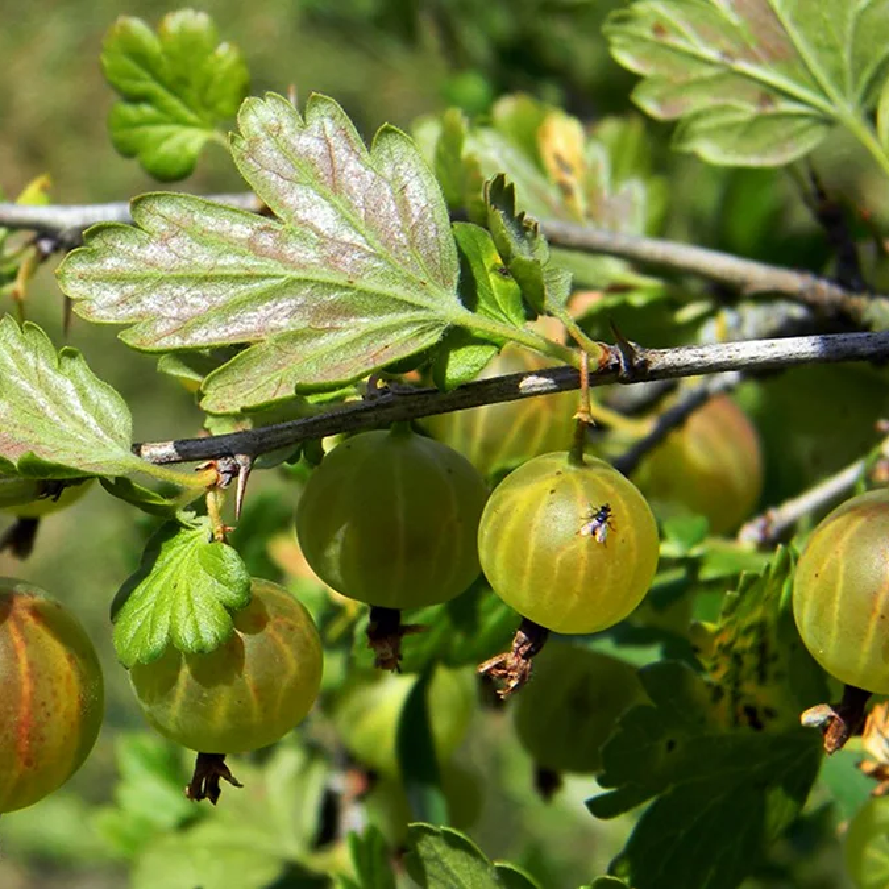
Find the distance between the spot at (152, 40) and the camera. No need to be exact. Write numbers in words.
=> Two hundred twenty millimetres.
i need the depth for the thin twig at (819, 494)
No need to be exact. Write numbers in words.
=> Two hundred twelve millimetres.
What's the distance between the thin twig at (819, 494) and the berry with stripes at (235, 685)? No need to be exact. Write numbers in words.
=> Seventy-five millimetres.
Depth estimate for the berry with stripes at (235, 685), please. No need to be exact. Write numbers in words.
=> One hundred sixty-four millimetres.
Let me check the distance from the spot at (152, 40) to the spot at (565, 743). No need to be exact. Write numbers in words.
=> Seventy-seven millimetres.
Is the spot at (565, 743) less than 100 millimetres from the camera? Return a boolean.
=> False
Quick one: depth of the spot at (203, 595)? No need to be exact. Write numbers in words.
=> One hundred fifty-nine millimetres.
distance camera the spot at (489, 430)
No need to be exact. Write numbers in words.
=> Two hundred thirteen millimetres.
